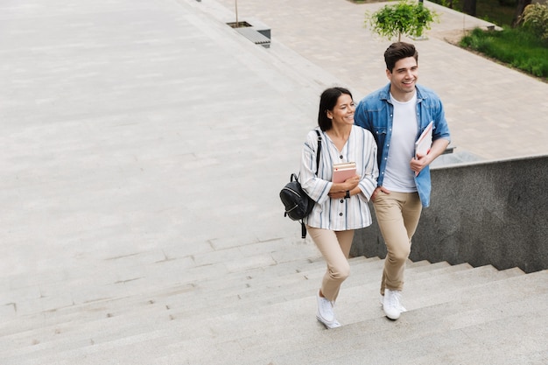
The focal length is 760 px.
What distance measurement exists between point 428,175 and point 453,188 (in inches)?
68.3

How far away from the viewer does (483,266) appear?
20.8ft

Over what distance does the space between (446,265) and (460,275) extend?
25.0 inches

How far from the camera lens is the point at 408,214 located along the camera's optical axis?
4887 millimetres

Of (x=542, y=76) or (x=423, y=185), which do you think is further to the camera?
(x=542, y=76)

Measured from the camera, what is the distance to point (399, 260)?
4.72 metres

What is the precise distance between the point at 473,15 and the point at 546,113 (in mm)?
10104

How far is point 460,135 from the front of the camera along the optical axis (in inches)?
502

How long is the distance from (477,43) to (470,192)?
12371mm

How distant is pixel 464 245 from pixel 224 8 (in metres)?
14.2

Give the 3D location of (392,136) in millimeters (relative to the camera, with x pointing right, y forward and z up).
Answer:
(722, 4656, 283)

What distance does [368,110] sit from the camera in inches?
184

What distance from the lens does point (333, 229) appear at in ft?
15.1

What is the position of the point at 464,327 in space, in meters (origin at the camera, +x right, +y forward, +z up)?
(1.08, 4.34, -0.82)

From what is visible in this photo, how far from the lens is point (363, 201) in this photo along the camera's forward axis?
468 centimetres

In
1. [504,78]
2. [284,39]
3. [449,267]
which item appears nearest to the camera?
[449,267]

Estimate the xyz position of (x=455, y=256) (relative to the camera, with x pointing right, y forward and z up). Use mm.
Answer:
(1603, 6750, -649)

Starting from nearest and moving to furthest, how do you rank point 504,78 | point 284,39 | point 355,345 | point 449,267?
point 355,345, point 449,267, point 504,78, point 284,39

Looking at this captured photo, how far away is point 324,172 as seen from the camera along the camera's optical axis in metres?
4.58

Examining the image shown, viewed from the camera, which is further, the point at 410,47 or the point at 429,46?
the point at 429,46

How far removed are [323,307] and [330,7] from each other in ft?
61.2

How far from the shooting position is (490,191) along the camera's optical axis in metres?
6.18

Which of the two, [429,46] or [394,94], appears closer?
[394,94]
